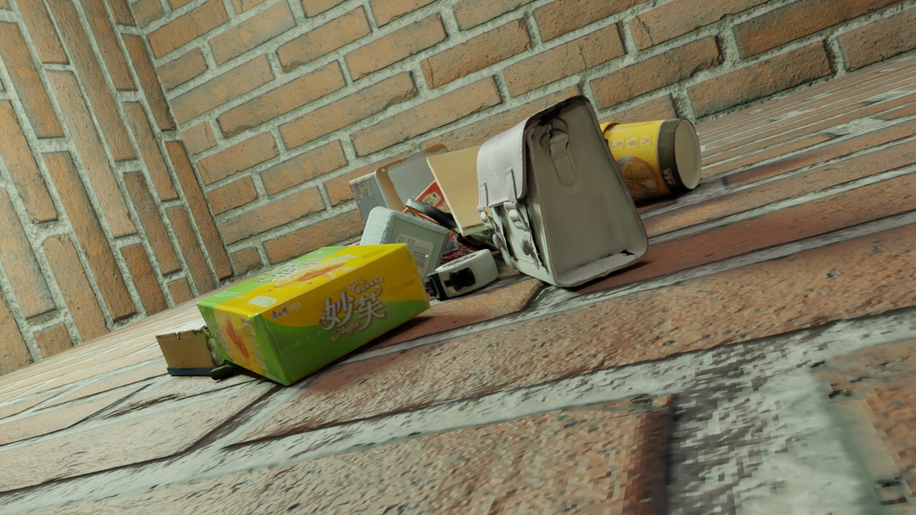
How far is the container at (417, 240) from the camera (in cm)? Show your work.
Opposite edges: (365, 225), (441, 258)
Real span ~ 10.4 cm
Apparent span = sqrt((441 - 365)**2 + (258 - 225)**2) = 83 px
Focal length ~ 660 px
Depth = focal length * real span / apparent span = 660 * 10.4 / 83 = 82.7 cm
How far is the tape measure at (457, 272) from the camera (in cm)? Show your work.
Opposite edges: (426, 291), (496, 263)
Real span ~ 7.9 cm
Apparent span = sqrt((496 - 426)**2 + (291 - 263)**2) = 75 px
Depth = focal length * real span / apparent span = 660 * 7.9 / 75 = 69.5 cm
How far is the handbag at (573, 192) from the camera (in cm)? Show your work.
Opposite edges: (518, 123), (586, 282)
Real span ~ 16.0 cm
Apparent span = sqrt((586 - 518)**2 + (282 - 123)**2) = 173 px
Depth = focal length * real span / apparent span = 660 * 16.0 / 173 = 61.0 cm
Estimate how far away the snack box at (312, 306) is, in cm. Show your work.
Opposite edges: (220, 350), (415, 262)
Real span ~ 21.3 cm
Apparent span = sqrt((415 - 220)**2 + (350 - 262)**2) = 214 px
Depth = focal length * real span / apparent span = 660 * 21.3 / 214 = 65.7 cm
